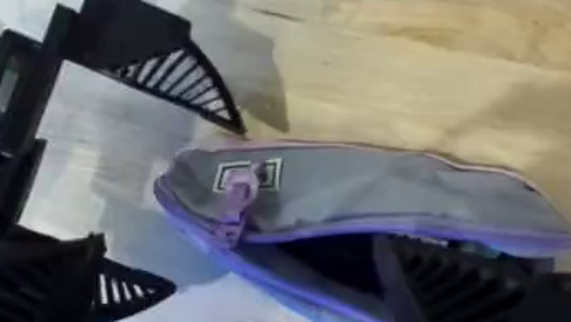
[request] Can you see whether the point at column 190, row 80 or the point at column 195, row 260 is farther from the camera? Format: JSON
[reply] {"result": "point at column 195, row 260"}
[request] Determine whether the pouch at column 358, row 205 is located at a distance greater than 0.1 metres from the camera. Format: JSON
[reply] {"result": true}
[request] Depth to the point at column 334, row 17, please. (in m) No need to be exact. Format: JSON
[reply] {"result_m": 0.37}
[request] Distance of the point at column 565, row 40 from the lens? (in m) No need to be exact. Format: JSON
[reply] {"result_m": 0.34}
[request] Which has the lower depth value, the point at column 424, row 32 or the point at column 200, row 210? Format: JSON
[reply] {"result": "point at column 200, row 210"}
